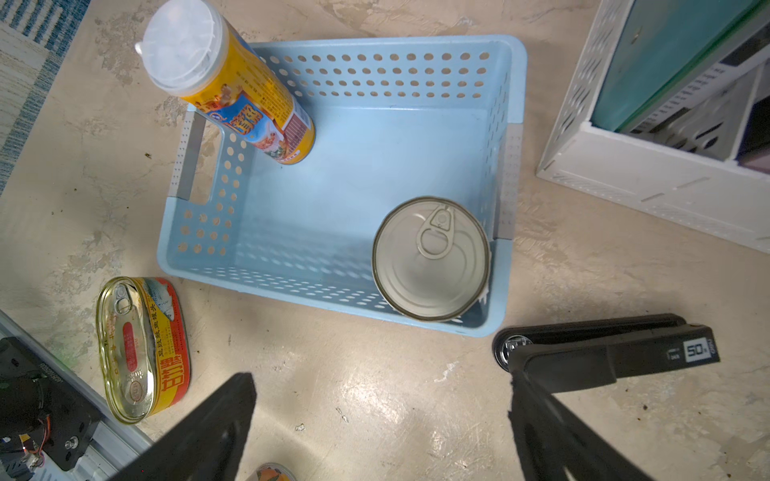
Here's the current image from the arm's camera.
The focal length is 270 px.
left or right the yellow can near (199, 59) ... left
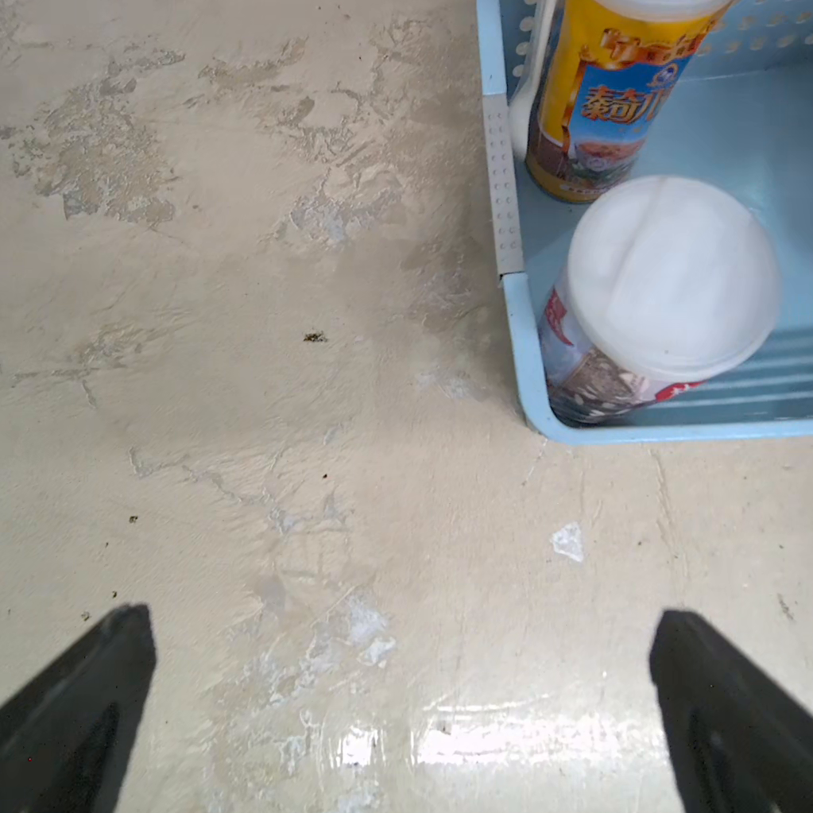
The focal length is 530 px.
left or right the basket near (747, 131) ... right
